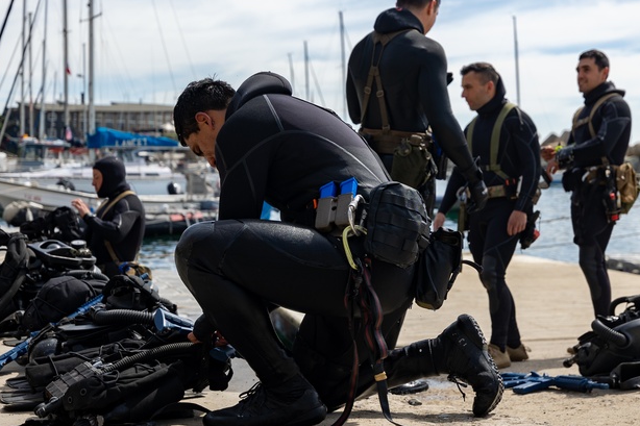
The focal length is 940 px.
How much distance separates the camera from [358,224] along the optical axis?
345 cm

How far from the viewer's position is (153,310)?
463 cm

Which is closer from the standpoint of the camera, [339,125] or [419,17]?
[339,125]

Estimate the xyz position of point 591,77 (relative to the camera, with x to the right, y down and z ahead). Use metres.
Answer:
(1.85, -0.92, 6.36)

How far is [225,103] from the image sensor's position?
4053 mm

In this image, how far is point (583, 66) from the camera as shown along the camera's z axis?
20.9 feet

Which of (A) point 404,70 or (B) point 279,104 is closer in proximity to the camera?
(B) point 279,104

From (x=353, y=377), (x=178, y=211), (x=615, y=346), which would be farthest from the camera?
(x=178, y=211)

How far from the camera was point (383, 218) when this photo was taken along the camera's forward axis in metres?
3.39

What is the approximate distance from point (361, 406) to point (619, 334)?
149 cm

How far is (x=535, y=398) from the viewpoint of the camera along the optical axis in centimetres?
454

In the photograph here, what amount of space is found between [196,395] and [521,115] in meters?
2.83

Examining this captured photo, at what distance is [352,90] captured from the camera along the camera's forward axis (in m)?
5.42

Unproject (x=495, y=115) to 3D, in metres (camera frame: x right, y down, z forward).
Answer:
(1.11, -0.62, 5.93)

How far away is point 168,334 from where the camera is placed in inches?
160

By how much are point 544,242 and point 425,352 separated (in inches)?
939

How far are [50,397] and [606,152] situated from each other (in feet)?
13.0

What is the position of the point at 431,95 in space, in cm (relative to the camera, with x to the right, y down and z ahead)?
(59, -63, 500)

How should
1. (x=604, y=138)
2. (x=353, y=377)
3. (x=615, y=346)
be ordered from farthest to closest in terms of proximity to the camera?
(x=604, y=138) > (x=615, y=346) > (x=353, y=377)

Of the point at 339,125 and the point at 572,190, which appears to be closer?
the point at 339,125

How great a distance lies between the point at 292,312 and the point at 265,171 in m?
1.14

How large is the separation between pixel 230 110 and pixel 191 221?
22.3 metres

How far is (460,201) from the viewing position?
6065mm
